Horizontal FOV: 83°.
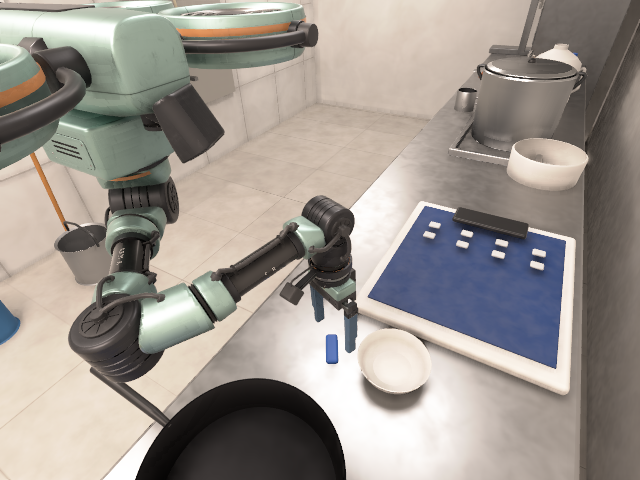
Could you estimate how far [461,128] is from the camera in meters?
1.932

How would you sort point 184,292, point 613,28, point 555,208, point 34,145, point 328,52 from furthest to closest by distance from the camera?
point 328,52 → point 613,28 → point 555,208 → point 184,292 → point 34,145

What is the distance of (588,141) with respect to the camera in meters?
3.889

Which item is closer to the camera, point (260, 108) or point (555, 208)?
point (555, 208)

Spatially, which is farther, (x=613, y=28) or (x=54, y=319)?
(x=613, y=28)

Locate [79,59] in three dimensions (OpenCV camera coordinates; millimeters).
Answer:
(-281, -211, 421)

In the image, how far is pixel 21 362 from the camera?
195.4 cm

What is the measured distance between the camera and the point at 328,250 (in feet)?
1.693

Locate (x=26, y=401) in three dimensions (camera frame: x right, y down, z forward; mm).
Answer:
(-1445, 795, 1776)

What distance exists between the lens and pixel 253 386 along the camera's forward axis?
28.43 inches

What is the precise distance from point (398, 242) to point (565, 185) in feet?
2.549

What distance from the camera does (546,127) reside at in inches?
62.98

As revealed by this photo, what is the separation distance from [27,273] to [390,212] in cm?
262.6

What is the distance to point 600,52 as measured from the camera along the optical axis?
280.3 centimetres

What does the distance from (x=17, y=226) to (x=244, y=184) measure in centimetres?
171.8

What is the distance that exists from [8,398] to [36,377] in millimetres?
133

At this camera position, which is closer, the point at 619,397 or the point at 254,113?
the point at 619,397

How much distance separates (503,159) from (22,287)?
299.3 cm

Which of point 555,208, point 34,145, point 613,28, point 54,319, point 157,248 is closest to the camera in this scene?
point 34,145

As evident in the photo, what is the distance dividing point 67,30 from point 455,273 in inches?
37.56

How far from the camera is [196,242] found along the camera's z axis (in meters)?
2.746

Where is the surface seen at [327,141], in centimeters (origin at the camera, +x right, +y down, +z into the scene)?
(8.7, -114.2, 418.2)

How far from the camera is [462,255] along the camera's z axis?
106.5 centimetres
